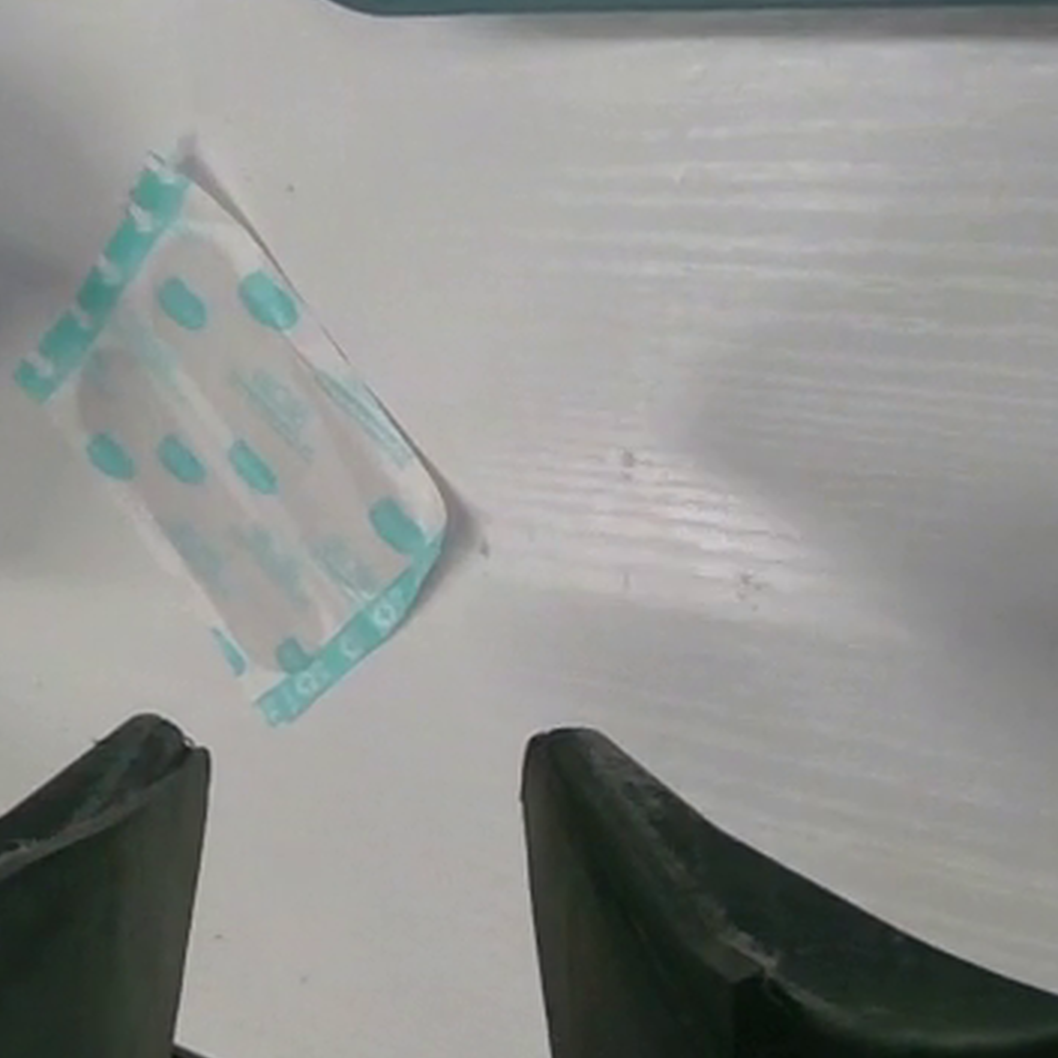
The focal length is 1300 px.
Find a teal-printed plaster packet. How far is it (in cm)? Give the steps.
Location: (193, 379)
Endpoints: (98, 261), (383, 640)
Size in the image = sqrt((383 - 98)^2 + (640 - 261)^2) = 474 px
Actual size: about 8.8 cm
Distance from the camera = focal length * actual size / size in the image = 1300 * 8.8 / 474 = 24.1 cm
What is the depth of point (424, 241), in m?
0.20
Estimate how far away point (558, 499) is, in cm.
20.1
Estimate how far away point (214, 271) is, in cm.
22.6
